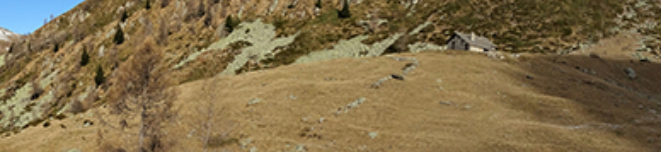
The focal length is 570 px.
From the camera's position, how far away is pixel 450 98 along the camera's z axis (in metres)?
43.1

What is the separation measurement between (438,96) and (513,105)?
197 inches

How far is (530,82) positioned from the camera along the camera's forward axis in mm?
48754

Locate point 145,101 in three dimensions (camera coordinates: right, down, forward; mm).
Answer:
(-9325, 1296, 27474)

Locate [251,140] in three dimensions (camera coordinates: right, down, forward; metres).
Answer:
(-5.28, 4.17, 36.53)

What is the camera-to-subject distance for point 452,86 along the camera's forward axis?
150 feet

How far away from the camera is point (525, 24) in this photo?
7686 centimetres

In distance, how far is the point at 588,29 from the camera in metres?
74.0

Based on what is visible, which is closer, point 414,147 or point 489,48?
point 414,147

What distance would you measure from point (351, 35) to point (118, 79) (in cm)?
5523

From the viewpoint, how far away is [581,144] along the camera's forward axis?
33249 mm

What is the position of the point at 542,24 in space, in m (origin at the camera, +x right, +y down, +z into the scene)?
(26.02, -6.58, 76.19)

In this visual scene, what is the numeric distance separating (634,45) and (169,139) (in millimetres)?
57068

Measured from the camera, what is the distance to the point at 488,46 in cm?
6413

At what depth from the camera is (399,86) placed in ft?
149

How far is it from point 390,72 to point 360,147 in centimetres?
1720

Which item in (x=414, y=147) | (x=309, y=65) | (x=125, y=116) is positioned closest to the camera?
(x=125, y=116)

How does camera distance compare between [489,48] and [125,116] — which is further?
[489,48]

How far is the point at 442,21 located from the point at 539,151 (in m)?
50.0

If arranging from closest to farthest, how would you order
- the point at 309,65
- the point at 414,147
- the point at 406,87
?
1. the point at 414,147
2. the point at 406,87
3. the point at 309,65

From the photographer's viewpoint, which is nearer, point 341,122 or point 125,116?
point 125,116

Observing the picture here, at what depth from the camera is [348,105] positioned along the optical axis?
138ft

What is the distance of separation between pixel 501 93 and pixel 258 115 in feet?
59.6
